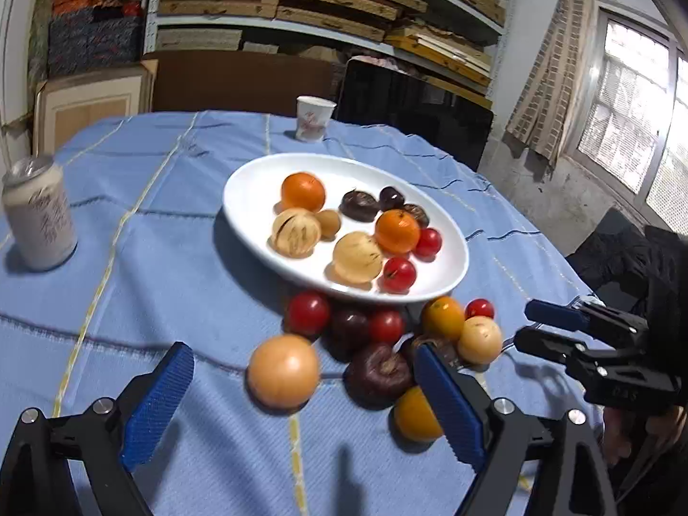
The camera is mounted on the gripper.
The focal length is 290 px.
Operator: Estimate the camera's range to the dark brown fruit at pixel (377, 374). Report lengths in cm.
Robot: ~16.8 centimeters
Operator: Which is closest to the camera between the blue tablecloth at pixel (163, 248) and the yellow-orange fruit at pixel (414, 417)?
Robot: the yellow-orange fruit
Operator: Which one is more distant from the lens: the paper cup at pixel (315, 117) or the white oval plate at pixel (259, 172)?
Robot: the paper cup
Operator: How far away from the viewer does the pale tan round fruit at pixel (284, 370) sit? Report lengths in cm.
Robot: ~15.2 centimeters
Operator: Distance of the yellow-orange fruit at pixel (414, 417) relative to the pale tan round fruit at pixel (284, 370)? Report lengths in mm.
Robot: ~78 millimeters
